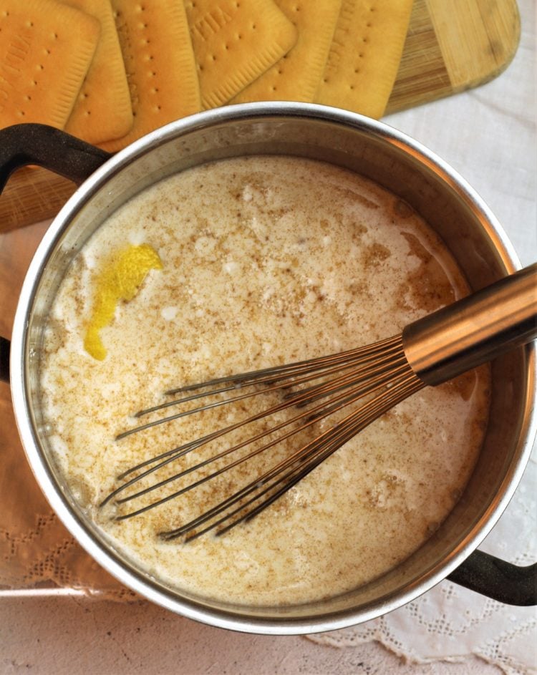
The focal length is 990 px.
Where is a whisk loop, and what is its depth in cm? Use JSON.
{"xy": [296, 396], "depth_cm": 41.2}
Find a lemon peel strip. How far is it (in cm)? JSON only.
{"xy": [117, 290], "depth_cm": 41.8}
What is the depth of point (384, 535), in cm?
42.1
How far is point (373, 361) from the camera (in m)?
0.391
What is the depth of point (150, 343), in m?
0.416
